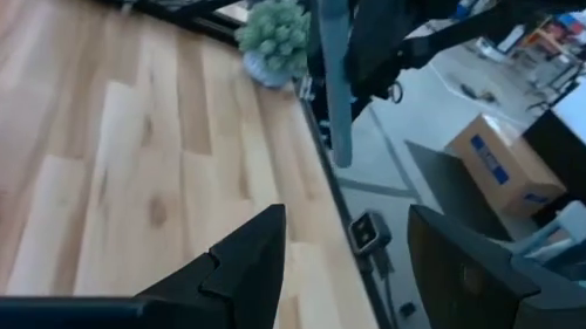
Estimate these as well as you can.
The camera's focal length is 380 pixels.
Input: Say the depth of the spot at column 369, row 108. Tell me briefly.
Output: Roughly 120.3 inches from the viewpoint.
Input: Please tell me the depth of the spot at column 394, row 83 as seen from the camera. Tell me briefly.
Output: Looks like 35.8 inches.
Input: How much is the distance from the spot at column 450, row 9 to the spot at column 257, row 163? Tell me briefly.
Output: Somewhere around 16.0 inches.
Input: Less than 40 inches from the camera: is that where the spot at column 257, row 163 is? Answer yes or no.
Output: yes
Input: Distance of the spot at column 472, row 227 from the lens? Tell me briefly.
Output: 100.5 inches, roughly.
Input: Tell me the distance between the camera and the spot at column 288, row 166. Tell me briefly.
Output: Depth: 22.5 inches.
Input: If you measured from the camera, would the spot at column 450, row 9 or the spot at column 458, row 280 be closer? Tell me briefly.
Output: the spot at column 458, row 280
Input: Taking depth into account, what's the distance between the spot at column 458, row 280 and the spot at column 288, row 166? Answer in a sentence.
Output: It comes to 19.6 inches.
